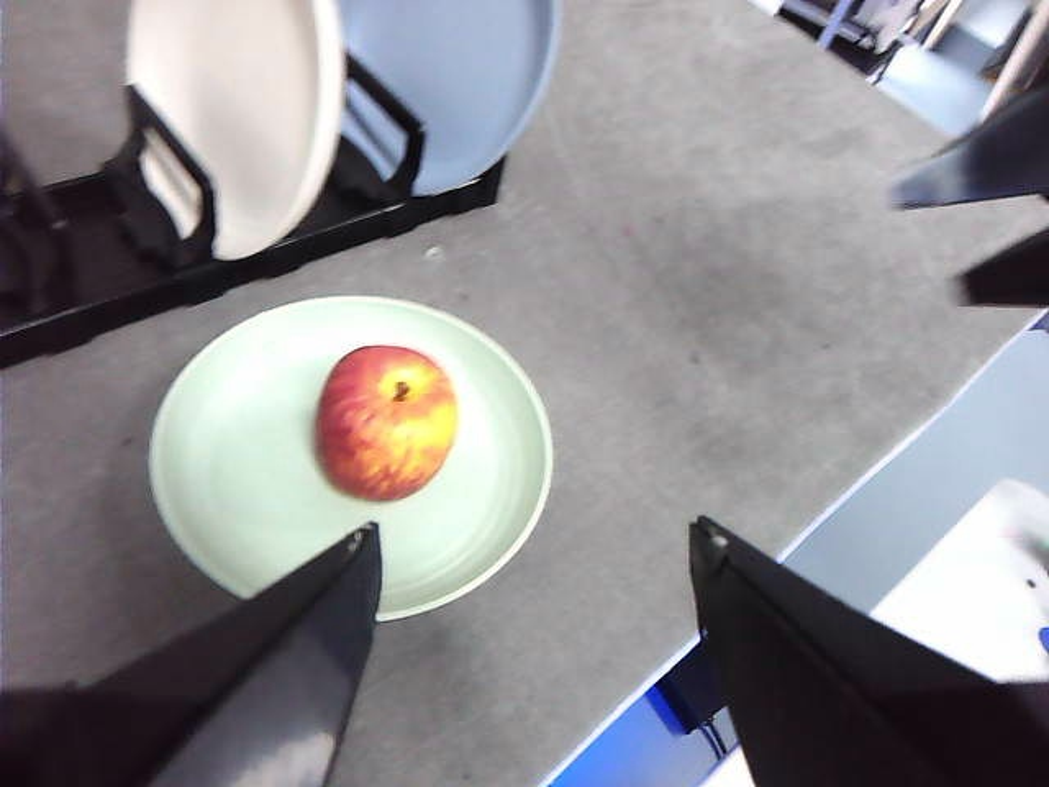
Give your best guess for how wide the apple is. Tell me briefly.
Best guess: 0.068 meters.

